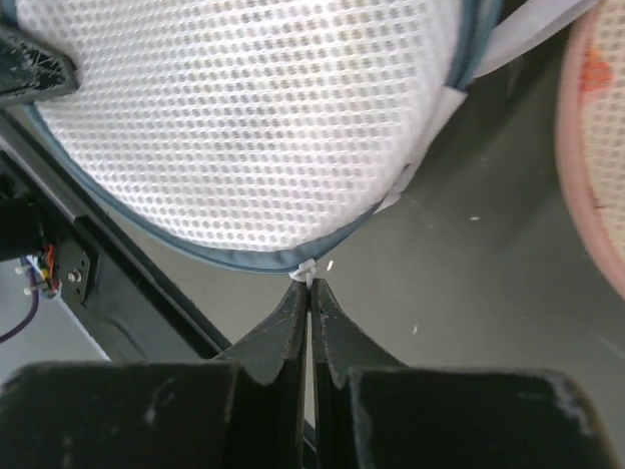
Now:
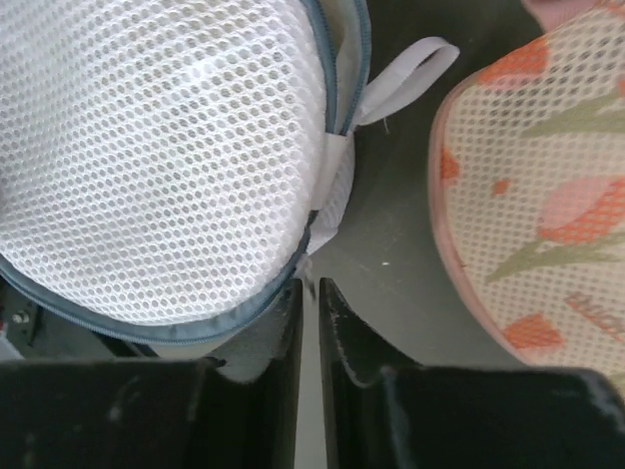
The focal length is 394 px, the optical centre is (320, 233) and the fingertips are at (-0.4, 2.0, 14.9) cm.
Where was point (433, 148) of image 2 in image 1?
[571, 57]
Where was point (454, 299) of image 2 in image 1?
[574, 255]
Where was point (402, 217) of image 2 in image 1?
[500, 162]
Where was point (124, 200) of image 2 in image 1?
[200, 112]
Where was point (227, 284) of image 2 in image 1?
[299, 219]
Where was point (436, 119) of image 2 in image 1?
[581, 17]
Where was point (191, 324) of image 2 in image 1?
[251, 253]
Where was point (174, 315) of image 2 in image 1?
[234, 240]
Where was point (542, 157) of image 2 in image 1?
out of view
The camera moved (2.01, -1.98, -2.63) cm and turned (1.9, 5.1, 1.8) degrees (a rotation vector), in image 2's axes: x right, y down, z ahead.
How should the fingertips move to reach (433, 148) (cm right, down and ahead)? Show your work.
Match in image 1: (571, 57)
Lens distortion: small
Without the rotation = (571, 57) rotated by (-1.9, -5.1, -1.8) degrees = (516, 74)
Shift in x = 516 - 433 = 83 px
Pixels from centre = 516 - 320 = 196 px
Depth = (focal length * move right - pixels from centre * move ahead) / shift = (394 * 2.01 - 196 * (-2.63)) / 83 = (791.94 - (-515.48)) / 83 = 1307.42 / 83 = 15.8 cm
Right of the camera = (x - centre x) * depth / focal length = (433 - 320) * 15.8 / 394 = 4.5 cm
Down from the camera = (y - centre y) * depth / focal length = (148 - 233) * 15.8 / 394 = -3.4 cm
From the fingertips = (right, down, depth) - fingertips = (4.5, -3.4, 15.8) - (-0.4, 2.0, 14.9) = (4.9, -5.4, 0.9) cm
Between the fingers? no
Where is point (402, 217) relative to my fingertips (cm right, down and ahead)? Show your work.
Match in image 1: (500, 162)
Lens distortion: small
Without the rotation = (500, 162) rotated by (-1.9, -5.1, -1.8) degrees = (456, 173)
Shift in x = 456 - 402 = 54 px
Pixels from centre = 456 - 320 = 136 px
Depth = (focal length * move right - pixels from centre * move ahead) / shift = (394 * 2.01 - 136 * (-2.63)) / 54 = (791.94 - (-357.68)) / 54 = 1149.62 / 54 = 21.3 cm
Right of the camera = (x - centre x) * depth / focal length = (402 - 320) * 21.3 / 394 = 4.4 cm
Down from the camera = (y - centre y) * depth / focal length = (217 - 233) * 21.3 / 394 = -0.9 cm
From the fingertips = (right, down, depth) - fingertips = (4.4, -0.9, 21.3) - (-0.4, 2.0, 14.9) = (4.8, -2.9, 6.4) cm
Between the fingers? no
